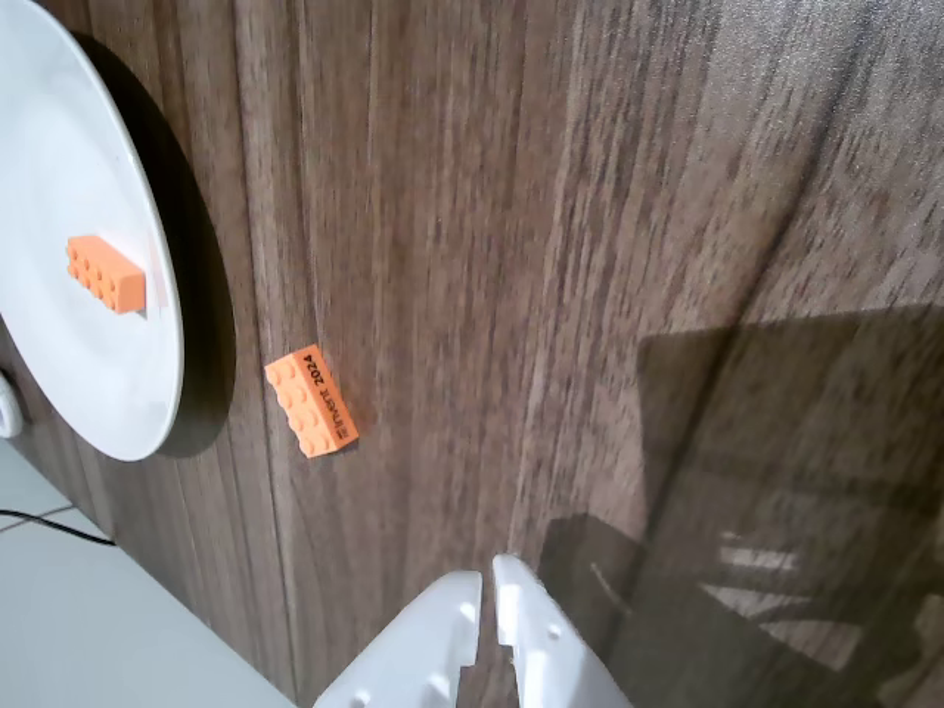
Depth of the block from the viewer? 6.4 in
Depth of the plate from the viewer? 8.1 in
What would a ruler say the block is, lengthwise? 1.4 in
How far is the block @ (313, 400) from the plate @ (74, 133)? 6.1 in
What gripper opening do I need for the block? 0.8 in
